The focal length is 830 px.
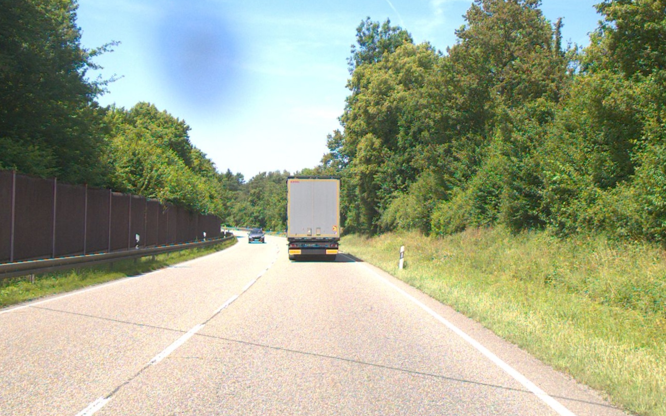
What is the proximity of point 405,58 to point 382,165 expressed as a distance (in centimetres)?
1000

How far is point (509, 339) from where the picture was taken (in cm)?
1170

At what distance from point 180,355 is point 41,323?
4.72 meters

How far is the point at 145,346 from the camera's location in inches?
433

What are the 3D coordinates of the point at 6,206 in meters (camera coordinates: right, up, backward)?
(-9.35, 0.03, -23.92)

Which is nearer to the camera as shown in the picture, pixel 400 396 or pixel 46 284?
pixel 400 396

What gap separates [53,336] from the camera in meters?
12.1

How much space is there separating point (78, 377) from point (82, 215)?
24.3 meters

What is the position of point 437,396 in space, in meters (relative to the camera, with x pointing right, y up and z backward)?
(0.98, -1.67, -7.64)

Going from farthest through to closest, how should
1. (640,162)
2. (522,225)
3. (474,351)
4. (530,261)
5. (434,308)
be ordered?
(522,225)
(530,261)
(640,162)
(434,308)
(474,351)

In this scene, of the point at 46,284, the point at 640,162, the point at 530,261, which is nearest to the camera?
the point at 640,162

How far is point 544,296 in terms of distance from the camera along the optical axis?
19.0 m

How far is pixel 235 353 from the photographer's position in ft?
34.3

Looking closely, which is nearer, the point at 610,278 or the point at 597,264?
the point at 610,278

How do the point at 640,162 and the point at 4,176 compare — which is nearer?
the point at 640,162

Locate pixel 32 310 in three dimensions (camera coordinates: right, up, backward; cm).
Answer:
(-585, -192, -1622)

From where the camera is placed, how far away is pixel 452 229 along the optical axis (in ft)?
150

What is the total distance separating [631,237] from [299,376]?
14.8 meters

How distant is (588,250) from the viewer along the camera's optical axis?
2320 cm

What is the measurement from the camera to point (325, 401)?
7.38 m

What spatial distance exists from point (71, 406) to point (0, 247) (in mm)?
17686

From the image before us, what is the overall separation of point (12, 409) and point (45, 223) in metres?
21.4

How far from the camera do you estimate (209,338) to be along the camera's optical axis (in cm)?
1182
